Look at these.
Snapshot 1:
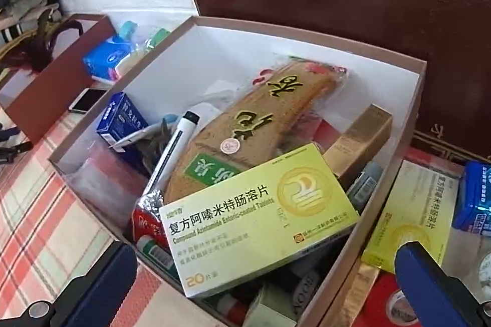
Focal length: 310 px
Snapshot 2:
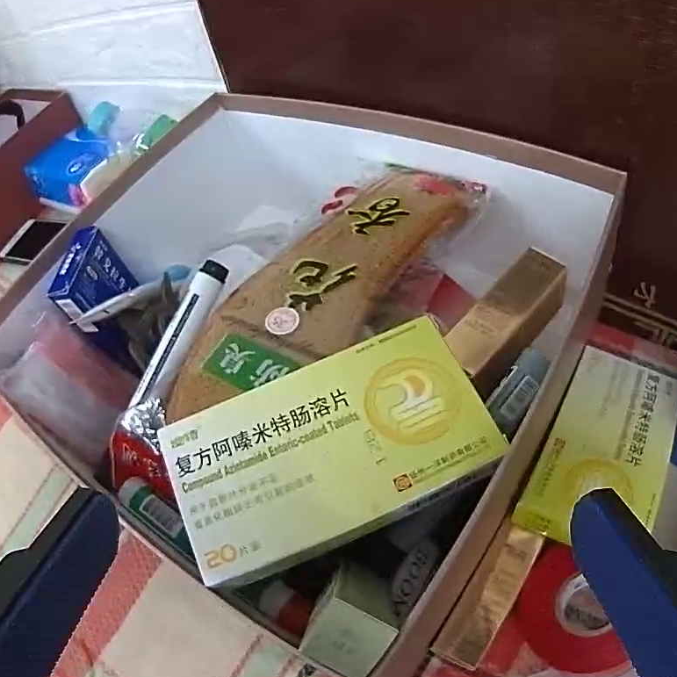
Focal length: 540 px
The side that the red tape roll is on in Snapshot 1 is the right.
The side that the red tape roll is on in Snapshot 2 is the right.
